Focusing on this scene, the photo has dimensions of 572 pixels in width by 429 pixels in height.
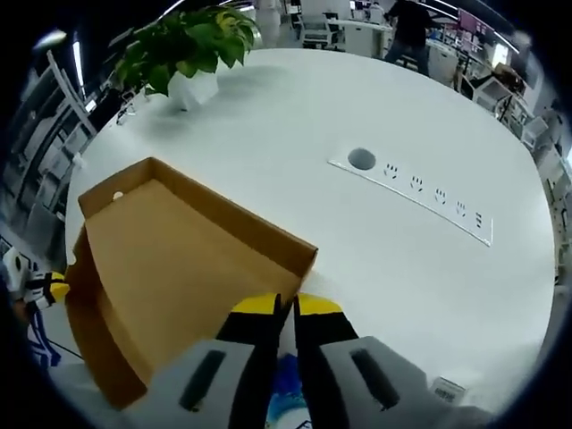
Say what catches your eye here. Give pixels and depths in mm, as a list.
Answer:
- power strip [416, 185]: 212 mm

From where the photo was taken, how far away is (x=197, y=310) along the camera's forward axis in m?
0.141

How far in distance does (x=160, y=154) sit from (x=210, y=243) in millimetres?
291

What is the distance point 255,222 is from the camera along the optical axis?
0.169m

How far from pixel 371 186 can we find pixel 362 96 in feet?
0.826

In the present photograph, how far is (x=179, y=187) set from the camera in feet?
0.730

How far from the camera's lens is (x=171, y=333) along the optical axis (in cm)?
11.9

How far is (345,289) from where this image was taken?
17.0 cm

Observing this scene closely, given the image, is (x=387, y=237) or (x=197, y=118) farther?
(x=197, y=118)

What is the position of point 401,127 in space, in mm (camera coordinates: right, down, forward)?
(209, -152, 271)

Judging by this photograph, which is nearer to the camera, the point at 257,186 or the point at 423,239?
the point at 423,239

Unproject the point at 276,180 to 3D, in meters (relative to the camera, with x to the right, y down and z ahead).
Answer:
(-0.013, -0.041, 0.246)

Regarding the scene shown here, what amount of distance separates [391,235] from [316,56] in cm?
66.9

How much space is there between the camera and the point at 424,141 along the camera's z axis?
0.249 metres

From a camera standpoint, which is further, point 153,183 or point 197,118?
point 197,118

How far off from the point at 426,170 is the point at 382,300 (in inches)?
7.89

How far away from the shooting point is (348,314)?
0.517 ft

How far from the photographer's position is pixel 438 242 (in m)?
0.172
